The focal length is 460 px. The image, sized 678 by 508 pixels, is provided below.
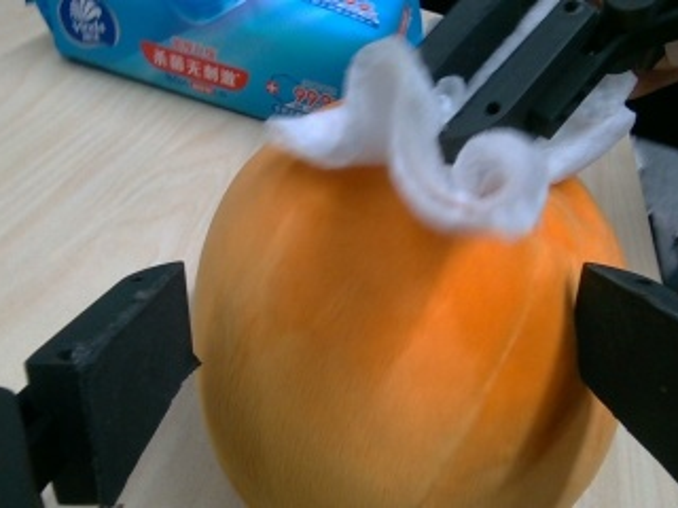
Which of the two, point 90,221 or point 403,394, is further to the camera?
point 90,221

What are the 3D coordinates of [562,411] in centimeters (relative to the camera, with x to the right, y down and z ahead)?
(4.2, 3.0, 8.6)

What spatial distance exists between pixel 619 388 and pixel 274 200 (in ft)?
0.228

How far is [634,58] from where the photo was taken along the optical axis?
0.106 m

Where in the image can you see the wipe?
[420, 159]

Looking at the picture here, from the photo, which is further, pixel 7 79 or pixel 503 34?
pixel 7 79

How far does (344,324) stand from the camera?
0.249 ft

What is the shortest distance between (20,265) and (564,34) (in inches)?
7.81

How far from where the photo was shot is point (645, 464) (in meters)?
0.168

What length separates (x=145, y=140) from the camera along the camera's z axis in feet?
0.782

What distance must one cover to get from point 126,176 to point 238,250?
0.534 feet

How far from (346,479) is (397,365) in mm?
20

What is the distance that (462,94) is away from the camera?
10.1 cm

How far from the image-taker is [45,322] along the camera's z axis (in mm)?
166

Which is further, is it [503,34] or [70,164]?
[70,164]

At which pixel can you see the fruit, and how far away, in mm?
(388, 422), 74 mm

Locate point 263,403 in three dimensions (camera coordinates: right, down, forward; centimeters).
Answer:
(-1.3, 2.6, 7.9)

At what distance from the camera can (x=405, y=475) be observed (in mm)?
79

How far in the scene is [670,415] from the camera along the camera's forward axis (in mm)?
68
